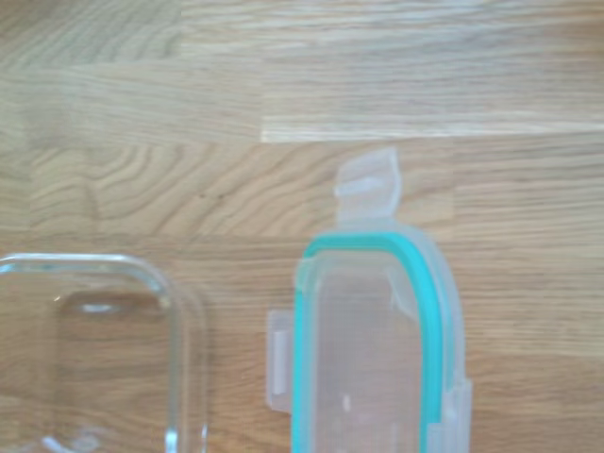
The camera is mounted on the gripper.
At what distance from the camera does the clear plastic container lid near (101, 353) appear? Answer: 12.7 inches
